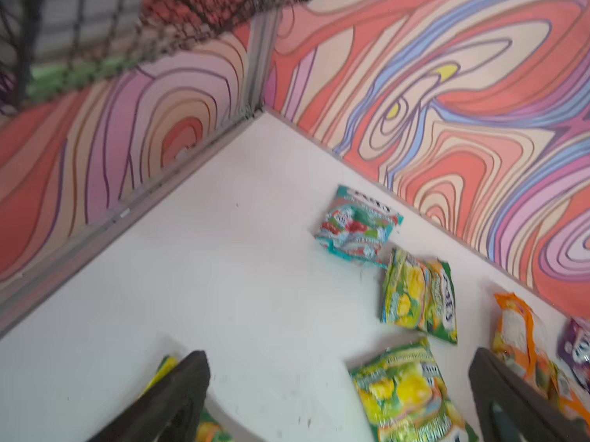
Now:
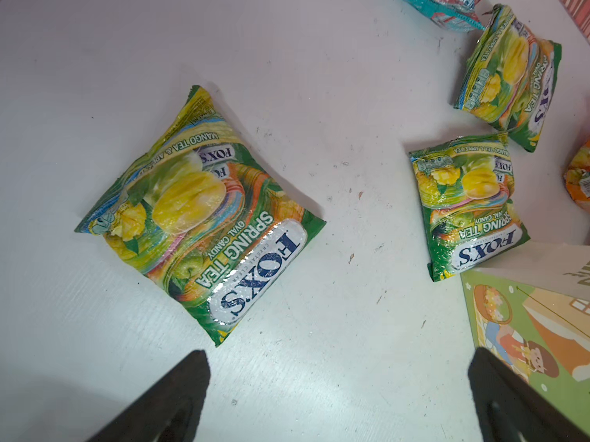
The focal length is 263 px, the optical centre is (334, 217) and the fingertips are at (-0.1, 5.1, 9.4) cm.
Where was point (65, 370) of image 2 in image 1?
out of view
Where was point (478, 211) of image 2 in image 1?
[418, 421]
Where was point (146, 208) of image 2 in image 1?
out of view
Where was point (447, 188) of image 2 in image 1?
[385, 402]
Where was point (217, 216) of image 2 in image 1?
out of view
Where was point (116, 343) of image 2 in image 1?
out of view
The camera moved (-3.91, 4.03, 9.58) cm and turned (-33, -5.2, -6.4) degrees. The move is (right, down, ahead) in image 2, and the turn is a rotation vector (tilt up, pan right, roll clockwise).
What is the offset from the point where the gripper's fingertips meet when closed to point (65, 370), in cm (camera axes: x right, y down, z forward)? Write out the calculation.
Same point in image 1: out of view, so can't triangulate
Depth by eye: about 20.0 cm
Right of the camera: about -20.5 cm
Down from the camera: about 10.8 cm
From the fingertips = (right, down, depth) - fingertips = (-20.5, 10.8, 20.0) - (-0.1, 5.1, 9.4) = (-20.4, 5.7, 10.6) cm
If I closed now, would that point be between the fingertips? no
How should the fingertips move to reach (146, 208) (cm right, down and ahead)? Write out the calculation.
Same point in image 1: out of view, so can't triangulate
Depth by eye: about 18.5 cm
Right of the camera = (x - centre x) * depth / focal length = (146 - 334) * 18.5 / 263 = -13.2 cm
Down from the camera = (y - centre y) * depth / focal length = (208 - 217) * 18.5 / 263 = -0.6 cm
From the fingertips = (right, down, depth) - fingertips = (-13.2, -0.6, 18.5) - (-0.1, 5.1, 9.4) = (-13.1, -5.7, 9.1) cm
If I closed now, would that point be between the fingertips? no
